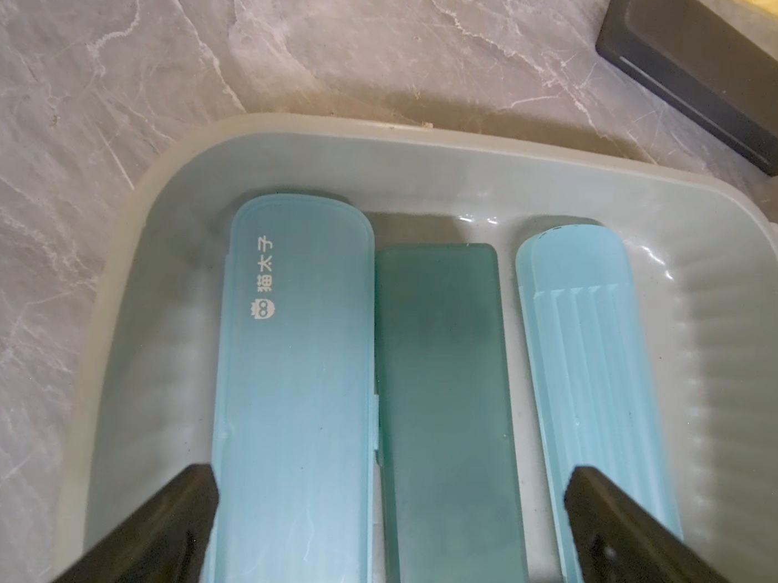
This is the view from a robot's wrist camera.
Sideways adjustment for the light blue case @ x=287, y=567? Use a full sentence.
Compared with the fingertips, the light blue case @ x=287, y=567 sits off to the side by 43 mm to the left.
The light blue case @ x=287, y=567: still ahead of the fingertips after they advance 50 mm in the direction they face? Return a boolean.
false
